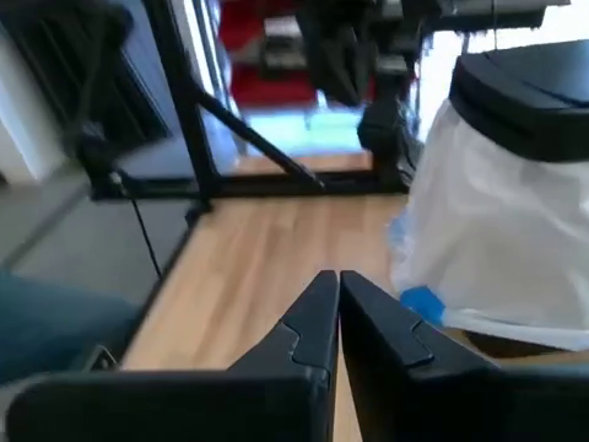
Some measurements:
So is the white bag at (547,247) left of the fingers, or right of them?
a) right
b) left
a) right
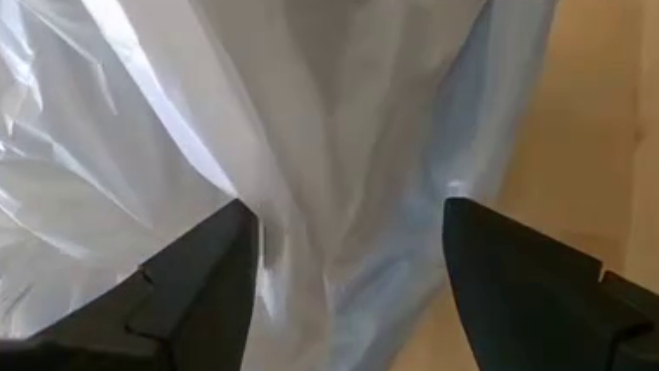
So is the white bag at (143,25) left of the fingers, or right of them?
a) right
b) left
b) left
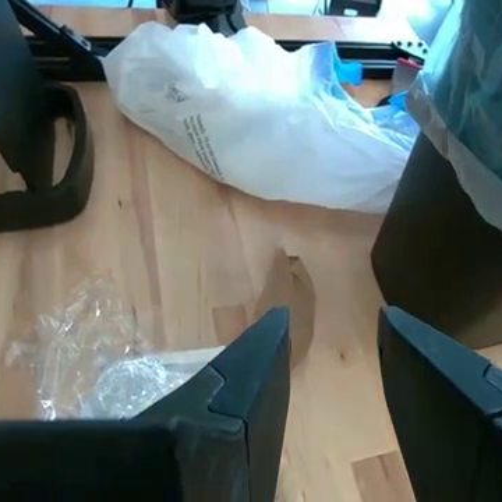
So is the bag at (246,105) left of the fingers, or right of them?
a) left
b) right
a) left
